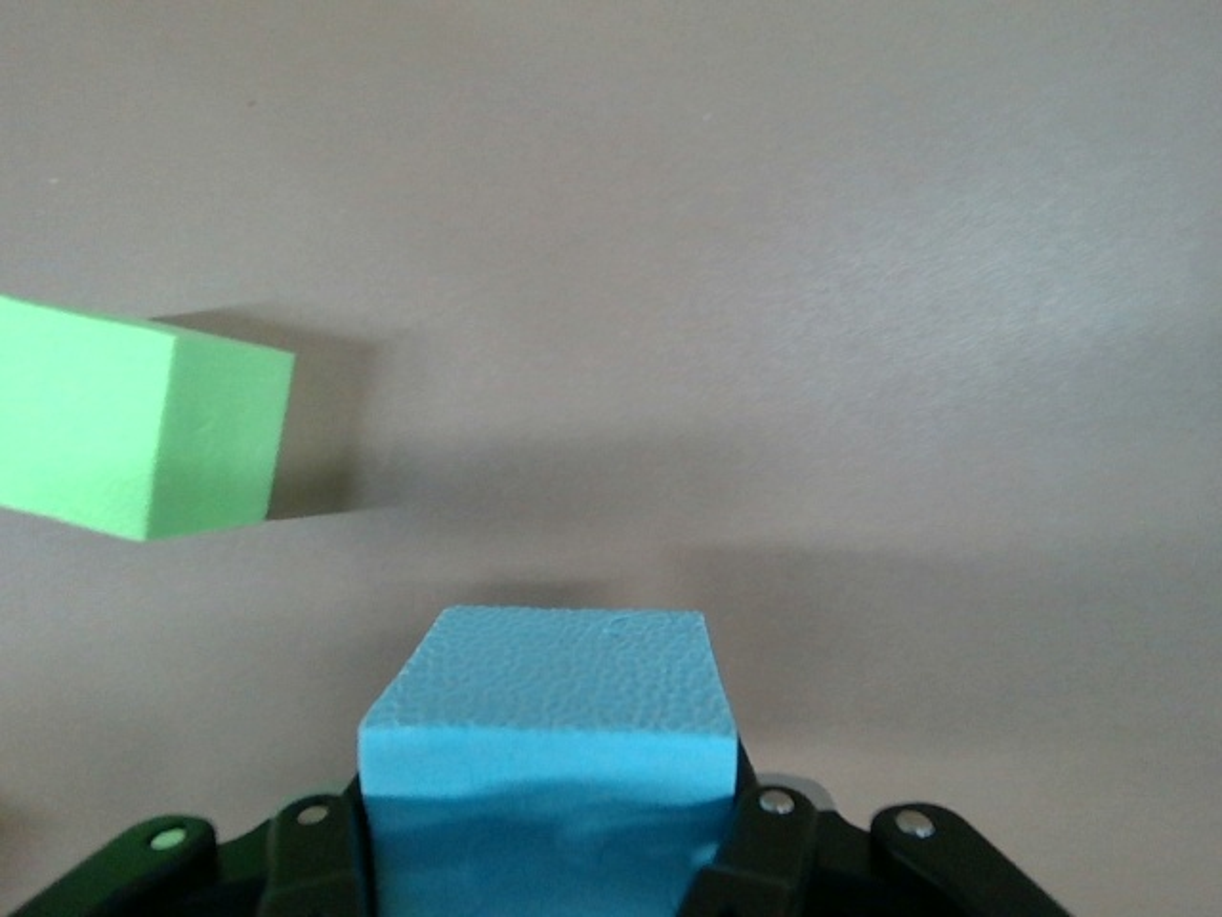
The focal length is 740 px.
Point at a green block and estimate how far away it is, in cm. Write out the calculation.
Location: (142, 428)
Edge pixels: (112, 533), (148, 322)
Size in the image = sqrt((148 - 112)**2 + (533 - 322)**2) = 214 px
True size ~ 6.0 cm
Distance = focal length * true size / size in the image = 740 * 6.0 / 214 = 20.7 cm
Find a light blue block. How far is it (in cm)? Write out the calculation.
Location: (548, 753)
Edge pixels: (359, 762), (736, 762)
Size in the image = 736 - 359 = 377 px
True size ~ 6.0 cm
Distance = focal length * true size / size in the image = 740 * 6.0 / 377 = 11.8 cm
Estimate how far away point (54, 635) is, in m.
0.275
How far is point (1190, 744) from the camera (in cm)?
22.6
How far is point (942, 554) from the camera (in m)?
0.231
